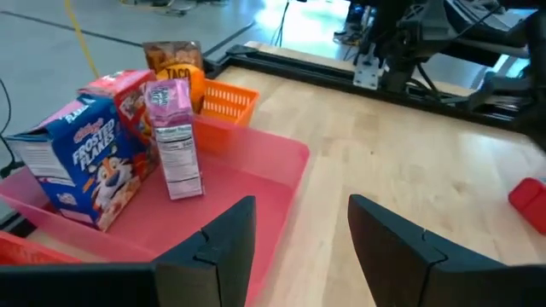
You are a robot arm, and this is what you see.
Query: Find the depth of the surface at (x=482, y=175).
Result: 0.424 m.
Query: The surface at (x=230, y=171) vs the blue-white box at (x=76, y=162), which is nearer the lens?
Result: The blue-white box at (x=76, y=162).
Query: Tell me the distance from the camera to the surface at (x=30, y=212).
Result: 0.241 m.
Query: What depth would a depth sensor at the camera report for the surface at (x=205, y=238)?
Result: 0.070 m.
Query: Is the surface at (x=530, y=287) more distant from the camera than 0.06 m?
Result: No.
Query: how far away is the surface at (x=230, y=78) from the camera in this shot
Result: 0.586 m.
